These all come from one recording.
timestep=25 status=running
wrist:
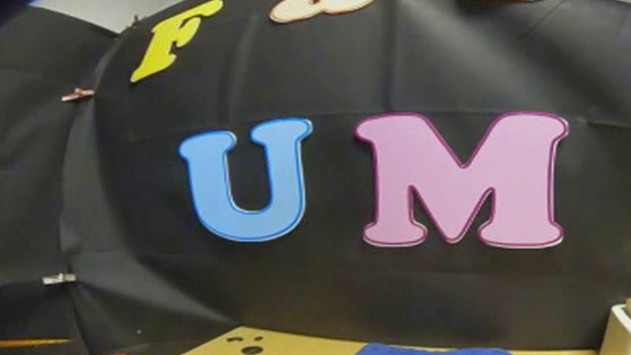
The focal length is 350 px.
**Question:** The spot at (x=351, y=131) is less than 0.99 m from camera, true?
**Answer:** yes

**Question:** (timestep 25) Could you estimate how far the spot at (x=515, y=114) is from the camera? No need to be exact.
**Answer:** Roughly 0.51 m from the viewpoint.

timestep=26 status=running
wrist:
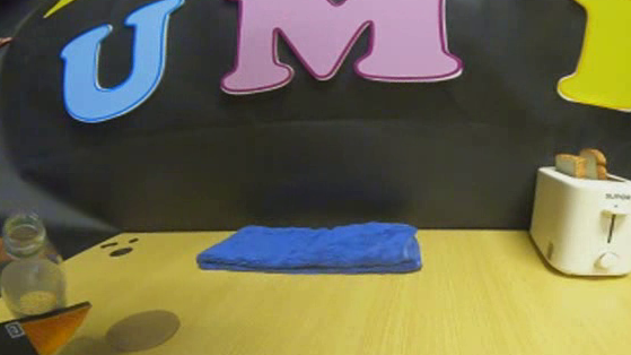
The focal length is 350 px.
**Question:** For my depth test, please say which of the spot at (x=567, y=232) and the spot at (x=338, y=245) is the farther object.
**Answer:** It's the spot at (x=338, y=245).

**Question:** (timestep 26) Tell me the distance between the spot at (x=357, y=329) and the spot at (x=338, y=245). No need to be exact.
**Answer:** approx 0.20 m

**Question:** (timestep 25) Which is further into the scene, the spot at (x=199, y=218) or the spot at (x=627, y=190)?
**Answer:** the spot at (x=199, y=218)

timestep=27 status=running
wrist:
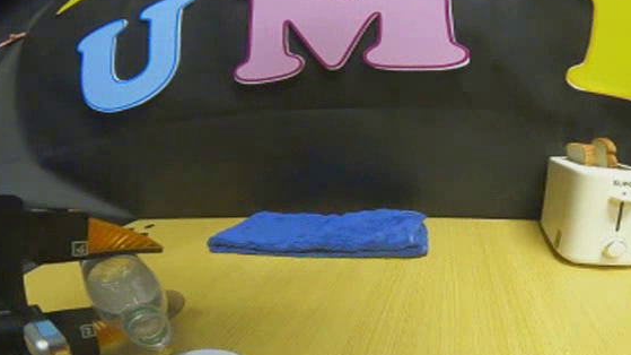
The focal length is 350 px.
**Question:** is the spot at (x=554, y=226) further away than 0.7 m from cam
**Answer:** no

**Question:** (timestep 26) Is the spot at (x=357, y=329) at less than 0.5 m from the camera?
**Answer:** yes

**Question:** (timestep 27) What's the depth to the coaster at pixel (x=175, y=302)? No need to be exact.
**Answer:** 0.37 m.

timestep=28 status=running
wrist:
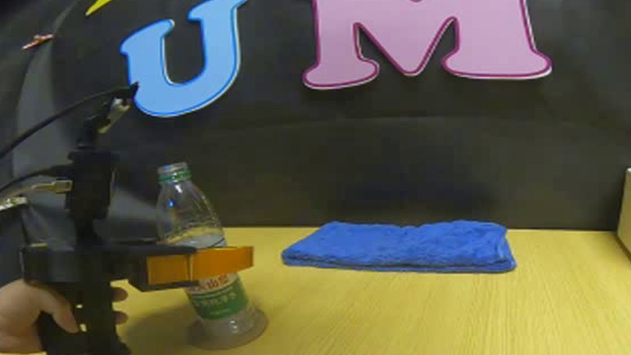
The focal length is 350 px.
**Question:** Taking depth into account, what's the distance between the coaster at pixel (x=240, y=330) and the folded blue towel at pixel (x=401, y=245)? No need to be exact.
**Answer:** Looks like 0.27 m.

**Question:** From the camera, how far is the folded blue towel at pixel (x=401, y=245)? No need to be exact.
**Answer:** Roughly 0.49 m.

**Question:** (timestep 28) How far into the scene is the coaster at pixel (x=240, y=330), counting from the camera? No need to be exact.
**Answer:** Depth: 0.33 m.

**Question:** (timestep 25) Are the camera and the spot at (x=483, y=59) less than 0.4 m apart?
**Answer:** no

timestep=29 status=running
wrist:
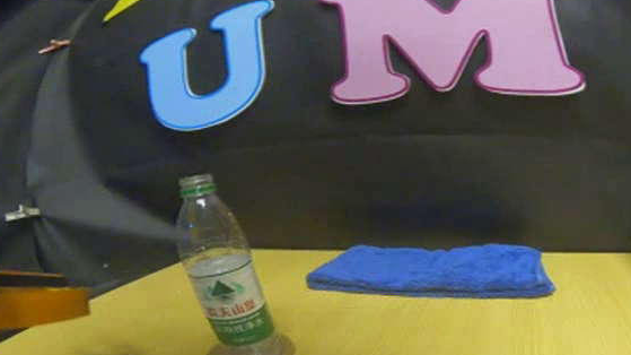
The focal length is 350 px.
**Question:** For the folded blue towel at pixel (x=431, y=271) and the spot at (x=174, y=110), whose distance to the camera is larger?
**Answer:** The spot at (x=174, y=110) sits farther back.

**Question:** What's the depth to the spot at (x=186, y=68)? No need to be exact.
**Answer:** 0.62 m or so.

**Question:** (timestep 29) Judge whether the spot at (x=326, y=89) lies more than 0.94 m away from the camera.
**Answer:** no

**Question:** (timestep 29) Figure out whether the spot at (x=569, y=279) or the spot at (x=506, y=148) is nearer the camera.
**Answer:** That would be the spot at (x=569, y=279).

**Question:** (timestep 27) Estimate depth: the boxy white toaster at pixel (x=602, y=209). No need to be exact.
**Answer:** The boxy white toaster at pixel (x=602, y=209) sits about 0.30 m away.

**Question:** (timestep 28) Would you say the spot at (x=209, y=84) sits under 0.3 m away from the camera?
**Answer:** no

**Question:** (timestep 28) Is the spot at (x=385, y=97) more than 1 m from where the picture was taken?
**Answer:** no

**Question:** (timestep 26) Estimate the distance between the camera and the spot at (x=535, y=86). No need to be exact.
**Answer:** Roughly 0.43 m.

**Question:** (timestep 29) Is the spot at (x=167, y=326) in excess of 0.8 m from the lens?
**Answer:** no

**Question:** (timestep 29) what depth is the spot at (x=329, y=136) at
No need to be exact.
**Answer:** The spot at (x=329, y=136) sits about 0.56 m away.

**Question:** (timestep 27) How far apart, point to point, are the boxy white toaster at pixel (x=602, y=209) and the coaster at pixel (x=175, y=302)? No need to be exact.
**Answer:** I'd say 0.54 m.

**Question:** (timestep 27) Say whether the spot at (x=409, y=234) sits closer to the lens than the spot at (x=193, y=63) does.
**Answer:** yes

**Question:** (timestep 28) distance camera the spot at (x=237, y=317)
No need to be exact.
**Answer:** Close to 0.33 m.

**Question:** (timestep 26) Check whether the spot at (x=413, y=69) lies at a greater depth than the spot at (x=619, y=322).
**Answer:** yes

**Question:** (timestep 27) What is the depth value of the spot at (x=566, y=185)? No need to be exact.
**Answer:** Somewhere near 0.36 m.

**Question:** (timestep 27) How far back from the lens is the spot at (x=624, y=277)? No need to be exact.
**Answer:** Approximately 0.27 m.

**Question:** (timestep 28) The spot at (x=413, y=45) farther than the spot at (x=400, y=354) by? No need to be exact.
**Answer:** The spot at (x=413, y=45) is 0.20 m farther back.

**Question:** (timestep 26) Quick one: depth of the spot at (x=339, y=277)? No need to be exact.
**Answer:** 0.43 m from the camera.

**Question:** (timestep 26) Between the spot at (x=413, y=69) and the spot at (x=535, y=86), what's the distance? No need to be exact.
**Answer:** My estimate is 0.19 m.

